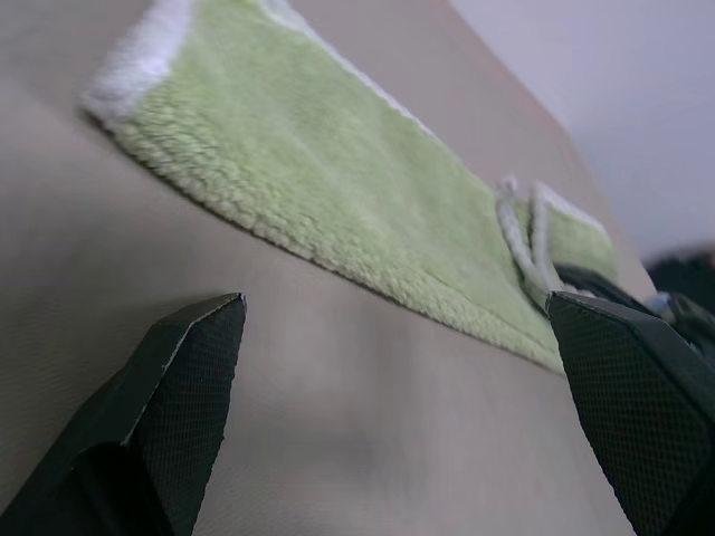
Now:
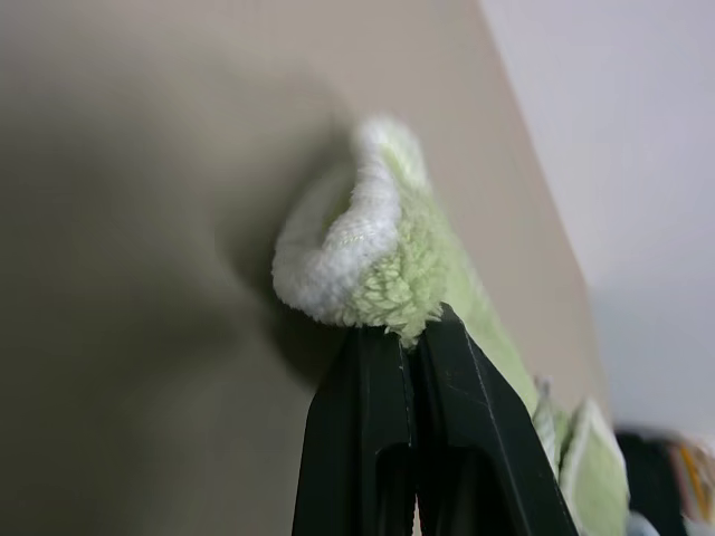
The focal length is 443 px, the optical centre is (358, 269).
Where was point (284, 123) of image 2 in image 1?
out of view
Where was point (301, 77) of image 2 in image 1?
out of view
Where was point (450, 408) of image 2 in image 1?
on the gripper
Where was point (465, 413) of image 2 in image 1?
on the gripper
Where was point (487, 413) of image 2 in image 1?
on the gripper
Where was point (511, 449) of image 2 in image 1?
on the gripper
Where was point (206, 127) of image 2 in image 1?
out of view
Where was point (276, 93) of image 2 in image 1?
out of view
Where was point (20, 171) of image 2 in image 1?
out of view
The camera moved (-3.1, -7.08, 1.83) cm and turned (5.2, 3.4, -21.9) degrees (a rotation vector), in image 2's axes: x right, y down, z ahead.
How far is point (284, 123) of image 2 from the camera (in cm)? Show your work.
In image 1: out of view, so can't triangulate
Depth by eye ≈ 12.1 cm
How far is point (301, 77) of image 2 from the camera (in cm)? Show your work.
In image 1: out of view, so can't triangulate
Depth by eye ≈ 13.5 cm
